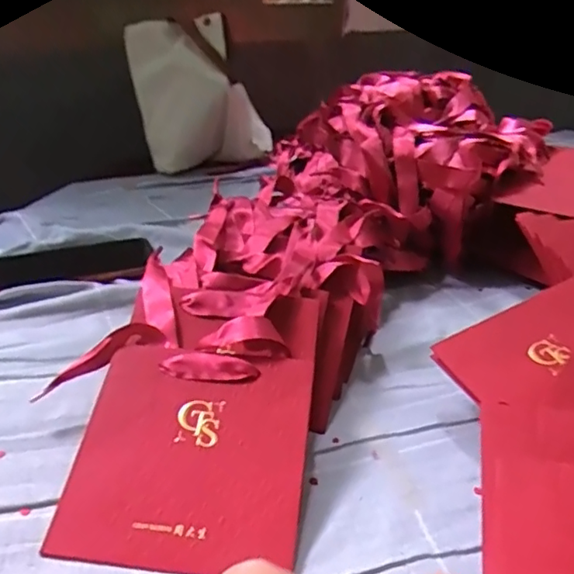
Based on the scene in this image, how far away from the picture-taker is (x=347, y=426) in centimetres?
41.4

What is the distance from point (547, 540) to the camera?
28.8cm

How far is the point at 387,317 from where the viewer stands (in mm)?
539

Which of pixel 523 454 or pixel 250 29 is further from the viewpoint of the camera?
pixel 250 29

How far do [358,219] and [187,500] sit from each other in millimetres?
304

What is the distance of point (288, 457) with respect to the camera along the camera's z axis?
1.157 ft

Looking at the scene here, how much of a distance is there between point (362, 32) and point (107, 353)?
94.7 centimetres

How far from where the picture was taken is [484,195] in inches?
23.26

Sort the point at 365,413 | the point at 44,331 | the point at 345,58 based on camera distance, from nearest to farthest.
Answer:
the point at 365,413 < the point at 44,331 < the point at 345,58

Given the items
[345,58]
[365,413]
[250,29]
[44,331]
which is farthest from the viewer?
[345,58]

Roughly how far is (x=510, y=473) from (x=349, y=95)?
1.730ft

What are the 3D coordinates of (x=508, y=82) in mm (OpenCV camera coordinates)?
(463, -427, 1192)

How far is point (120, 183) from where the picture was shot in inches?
30.67

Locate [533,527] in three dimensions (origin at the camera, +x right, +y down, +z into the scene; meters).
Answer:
(0.127, 0.124, 0.294)

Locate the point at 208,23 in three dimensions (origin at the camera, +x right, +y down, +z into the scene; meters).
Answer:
(-0.115, -0.384, 0.833)

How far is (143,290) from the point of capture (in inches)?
17.27

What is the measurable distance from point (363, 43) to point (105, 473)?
1.022 meters

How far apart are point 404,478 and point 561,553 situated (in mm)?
108

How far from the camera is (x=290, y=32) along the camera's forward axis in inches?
40.68

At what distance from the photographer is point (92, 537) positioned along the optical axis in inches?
12.65

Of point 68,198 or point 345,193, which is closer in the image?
point 345,193

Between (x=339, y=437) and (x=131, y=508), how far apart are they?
149 millimetres

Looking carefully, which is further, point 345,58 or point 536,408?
point 345,58
